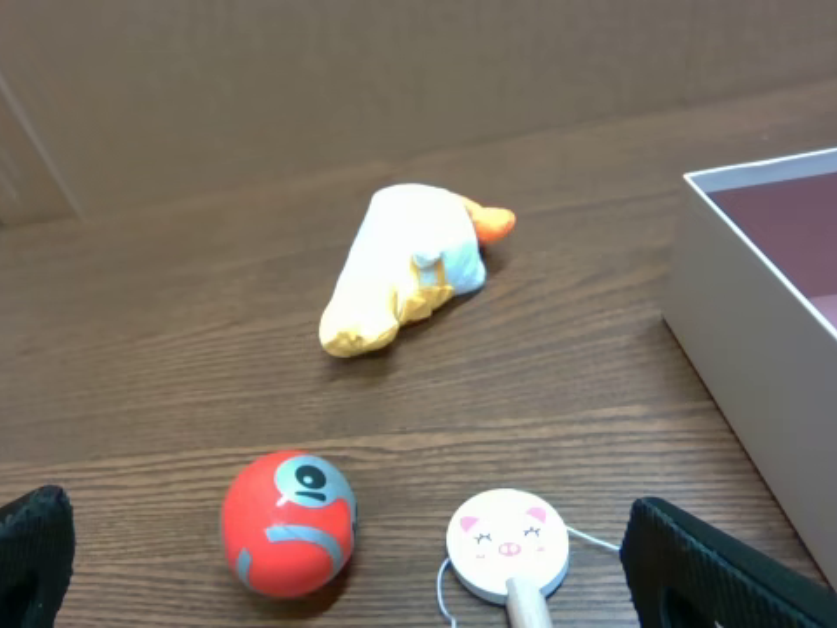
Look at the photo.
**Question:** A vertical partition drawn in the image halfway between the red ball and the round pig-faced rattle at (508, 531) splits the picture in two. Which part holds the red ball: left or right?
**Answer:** left

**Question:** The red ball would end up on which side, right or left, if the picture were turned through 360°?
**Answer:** left

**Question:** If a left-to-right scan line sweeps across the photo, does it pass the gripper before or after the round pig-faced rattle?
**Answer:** before

